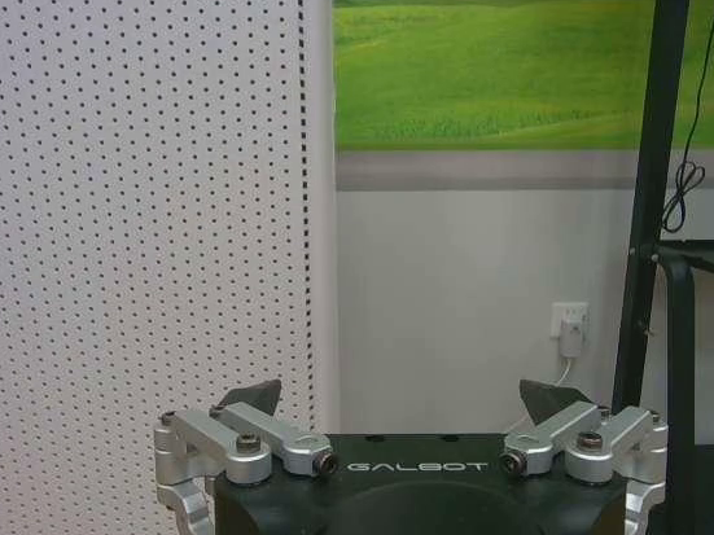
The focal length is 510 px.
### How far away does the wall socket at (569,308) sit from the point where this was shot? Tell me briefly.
1149 mm or so.

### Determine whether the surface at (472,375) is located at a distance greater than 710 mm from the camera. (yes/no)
yes

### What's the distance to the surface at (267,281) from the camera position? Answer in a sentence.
It's 608 mm away.

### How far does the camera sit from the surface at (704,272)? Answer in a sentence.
It's roughly 1128 mm from the lens.

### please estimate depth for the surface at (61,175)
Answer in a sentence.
It's about 583 mm away.

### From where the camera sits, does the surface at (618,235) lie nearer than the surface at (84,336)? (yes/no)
no

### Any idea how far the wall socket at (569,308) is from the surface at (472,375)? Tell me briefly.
Approximately 272 mm.

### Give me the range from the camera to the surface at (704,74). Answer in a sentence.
It's roughly 1042 mm from the lens.

